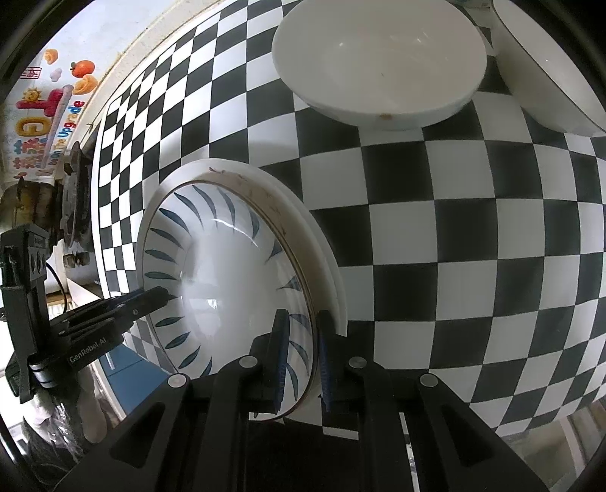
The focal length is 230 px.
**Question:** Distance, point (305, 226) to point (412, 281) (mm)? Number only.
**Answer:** 74

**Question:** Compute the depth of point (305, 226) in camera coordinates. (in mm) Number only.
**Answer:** 116

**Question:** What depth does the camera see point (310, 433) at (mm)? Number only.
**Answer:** 180

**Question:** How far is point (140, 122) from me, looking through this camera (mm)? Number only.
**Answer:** 225

